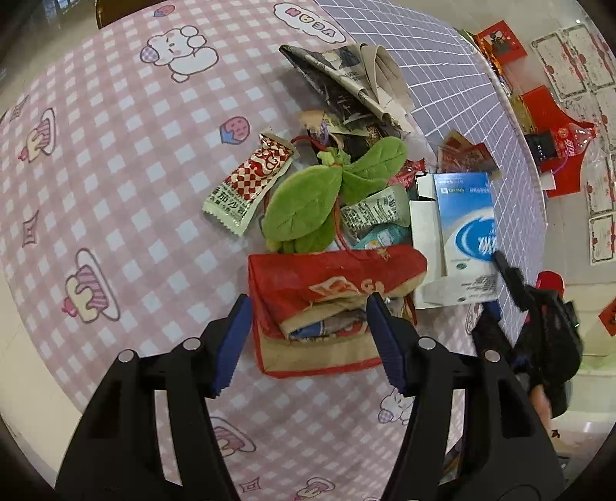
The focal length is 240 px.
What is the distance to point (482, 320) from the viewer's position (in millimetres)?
184

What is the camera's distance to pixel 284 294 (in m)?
0.138

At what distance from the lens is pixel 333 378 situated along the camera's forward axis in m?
0.173

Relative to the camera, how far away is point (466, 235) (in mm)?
173

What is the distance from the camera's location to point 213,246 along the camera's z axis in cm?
14.7

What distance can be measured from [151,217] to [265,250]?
8.2 cm

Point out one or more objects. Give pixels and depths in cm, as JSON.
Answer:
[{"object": "red-and-white checked sauce packet", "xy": [246, 185], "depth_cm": 15.3}, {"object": "blue-and-white carton", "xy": [462, 231], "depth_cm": 17.5}, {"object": "pink checked tablecloth", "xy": [115, 162], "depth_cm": 11.9}, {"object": "red paper bag", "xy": [331, 277], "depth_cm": 14.4}]

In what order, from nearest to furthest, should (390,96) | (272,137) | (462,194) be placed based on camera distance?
1. (272,137)
2. (462,194)
3. (390,96)

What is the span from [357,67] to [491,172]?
223mm

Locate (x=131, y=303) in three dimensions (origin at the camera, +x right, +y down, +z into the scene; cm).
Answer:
(-11.7, 4.4, 11.9)

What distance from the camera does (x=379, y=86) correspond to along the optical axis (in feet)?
0.696

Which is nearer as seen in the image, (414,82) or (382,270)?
(382,270)

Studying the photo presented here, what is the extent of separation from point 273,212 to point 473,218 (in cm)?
16.8

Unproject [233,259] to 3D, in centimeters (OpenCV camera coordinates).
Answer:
(-5.0, 1.5, 15.1)

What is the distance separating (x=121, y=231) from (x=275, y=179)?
11.5 cm

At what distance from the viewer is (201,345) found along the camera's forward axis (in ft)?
0.237

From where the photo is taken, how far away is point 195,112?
0.476ft

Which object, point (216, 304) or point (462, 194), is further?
point (462, 194)
